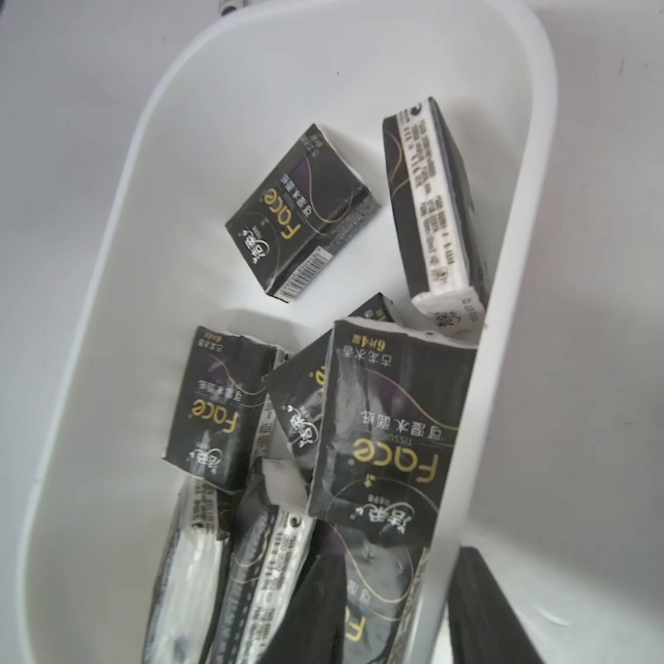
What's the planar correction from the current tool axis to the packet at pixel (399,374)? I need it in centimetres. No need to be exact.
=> It's 1 centimetre to the right and 3 centimetres up in the gripper's frame.
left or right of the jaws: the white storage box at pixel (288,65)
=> Left, I think.
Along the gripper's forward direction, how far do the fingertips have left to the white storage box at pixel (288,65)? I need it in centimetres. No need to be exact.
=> About 12 centimetres, forward only.
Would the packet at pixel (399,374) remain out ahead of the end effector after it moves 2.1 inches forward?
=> nope
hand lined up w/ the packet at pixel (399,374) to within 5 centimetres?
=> yep
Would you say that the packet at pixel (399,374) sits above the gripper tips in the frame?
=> Yep.
